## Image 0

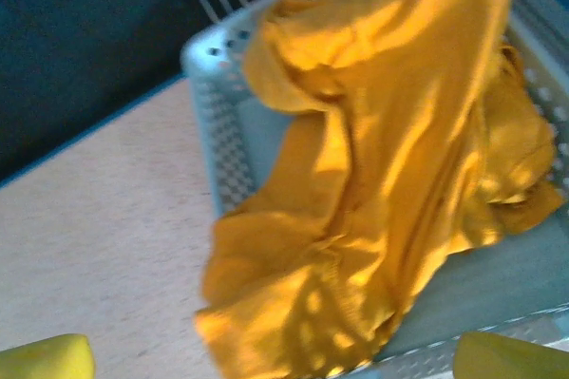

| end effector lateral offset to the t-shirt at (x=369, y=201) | Right: 6.1 cm. |
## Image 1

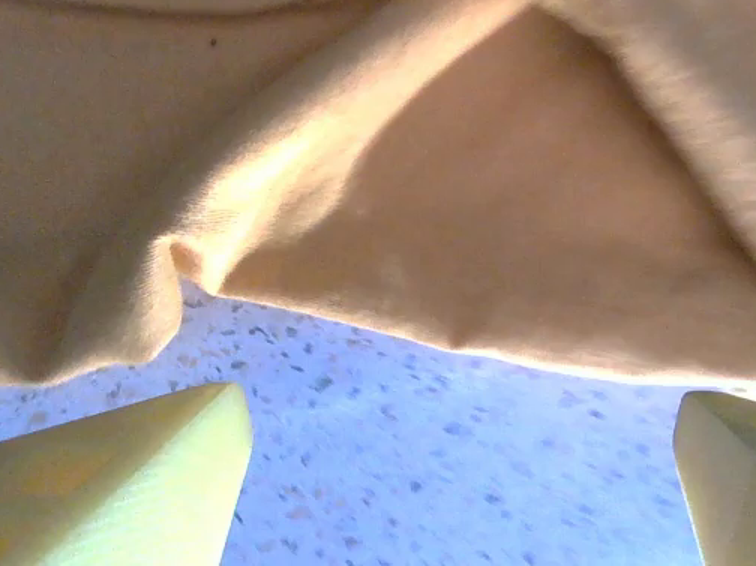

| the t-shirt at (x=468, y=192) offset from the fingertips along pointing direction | 6.5 cm. |
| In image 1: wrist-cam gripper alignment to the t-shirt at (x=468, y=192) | Right: 0.1 cm, up: 0.9 cm. |
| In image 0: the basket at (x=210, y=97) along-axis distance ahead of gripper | 26.2 cm. |
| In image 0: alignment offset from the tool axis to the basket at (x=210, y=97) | Left: 5.1 cm, up: 2.2 cm. |
